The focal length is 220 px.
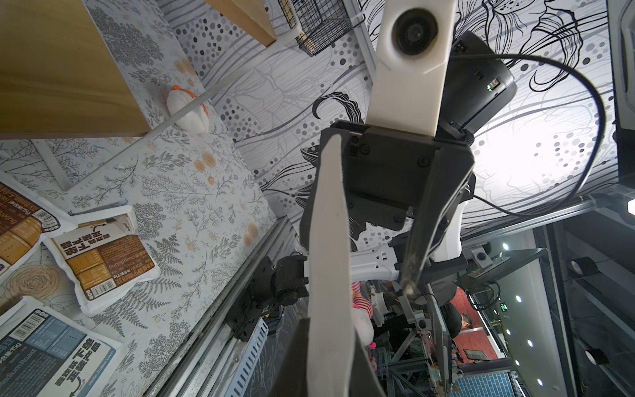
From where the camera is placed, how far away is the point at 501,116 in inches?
23.83

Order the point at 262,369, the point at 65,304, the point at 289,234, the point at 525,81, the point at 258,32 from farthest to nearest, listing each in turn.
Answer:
1. the point at 289,234
2. the point at 525,81
3. the point at 65,304
4. the point at 258,32
5. the point at 262,369

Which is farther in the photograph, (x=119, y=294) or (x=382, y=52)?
(x=119, y=294)

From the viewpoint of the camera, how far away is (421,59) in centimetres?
12.5

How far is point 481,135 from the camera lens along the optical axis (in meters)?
0.628

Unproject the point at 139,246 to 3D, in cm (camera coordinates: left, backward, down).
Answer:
(26.1, -32.0, 6.3)

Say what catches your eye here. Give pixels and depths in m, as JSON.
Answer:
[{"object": "white-and-orange ball toy", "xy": [196, 122], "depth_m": 0.494}]

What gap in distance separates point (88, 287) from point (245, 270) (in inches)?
11.61

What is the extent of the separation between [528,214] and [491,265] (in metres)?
0.176

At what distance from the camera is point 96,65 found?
223mm

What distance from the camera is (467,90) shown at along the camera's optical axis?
0.598 feet

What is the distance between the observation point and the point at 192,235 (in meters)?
0.444

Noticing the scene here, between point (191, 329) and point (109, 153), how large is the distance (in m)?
0.301

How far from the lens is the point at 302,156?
744mm

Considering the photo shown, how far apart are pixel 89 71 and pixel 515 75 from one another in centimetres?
81.9

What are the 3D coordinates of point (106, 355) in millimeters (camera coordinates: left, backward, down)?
(262, -271, 177)

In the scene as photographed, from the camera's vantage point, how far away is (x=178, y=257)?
1.319ft

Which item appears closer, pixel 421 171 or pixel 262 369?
pixel 262 369
